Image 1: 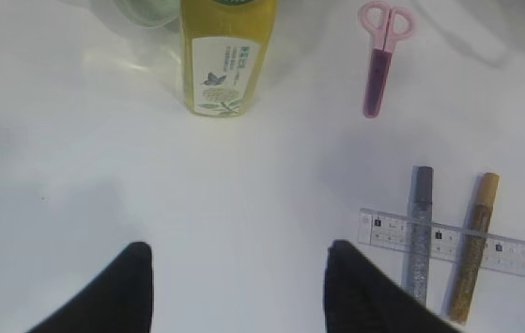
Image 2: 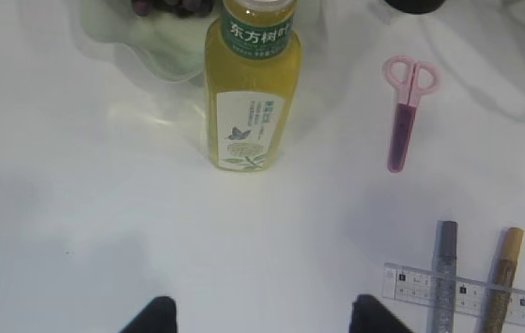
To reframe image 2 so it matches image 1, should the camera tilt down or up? down
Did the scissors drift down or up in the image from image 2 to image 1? up
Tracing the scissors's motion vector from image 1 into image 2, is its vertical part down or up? down
